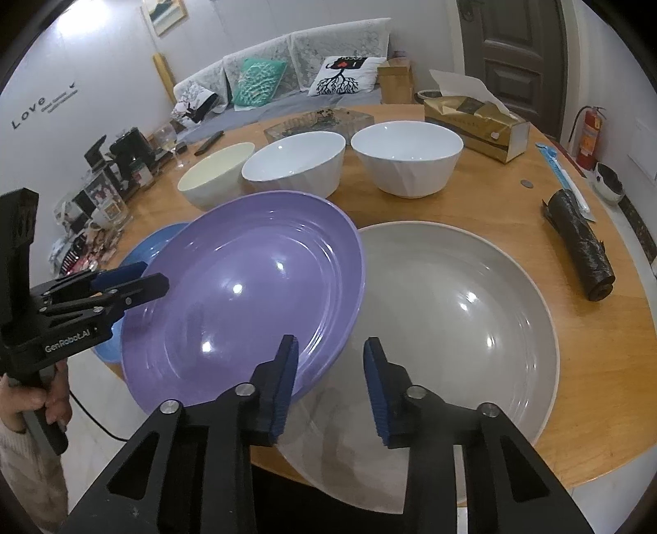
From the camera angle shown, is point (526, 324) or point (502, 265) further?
point (502, 265)

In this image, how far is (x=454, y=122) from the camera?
293 mm

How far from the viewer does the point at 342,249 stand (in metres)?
0.16

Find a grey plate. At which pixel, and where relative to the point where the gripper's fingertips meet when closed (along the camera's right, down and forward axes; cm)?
(451, 329), offset (8.5, -0.2, 2.9)

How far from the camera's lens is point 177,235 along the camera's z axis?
189 millimetres

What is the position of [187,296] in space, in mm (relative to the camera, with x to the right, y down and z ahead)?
(-114, 14, 183)

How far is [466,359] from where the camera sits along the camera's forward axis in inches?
5.64

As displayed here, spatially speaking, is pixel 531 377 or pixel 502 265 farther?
pixel 502 265

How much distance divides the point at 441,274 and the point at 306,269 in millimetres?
103

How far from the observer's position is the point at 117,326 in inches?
9.11

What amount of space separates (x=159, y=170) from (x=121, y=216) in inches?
11.25

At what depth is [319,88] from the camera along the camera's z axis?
112.4 centimetres

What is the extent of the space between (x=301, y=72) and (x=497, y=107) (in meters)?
1.55

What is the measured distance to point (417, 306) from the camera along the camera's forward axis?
0.17 meters

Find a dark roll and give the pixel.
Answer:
[581,245]

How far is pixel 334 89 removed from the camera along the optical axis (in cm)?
109.0

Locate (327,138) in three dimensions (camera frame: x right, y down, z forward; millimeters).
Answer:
(0, -172, 273)

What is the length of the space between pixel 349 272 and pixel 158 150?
879 millimetres

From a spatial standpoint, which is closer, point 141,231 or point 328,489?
point 328,489
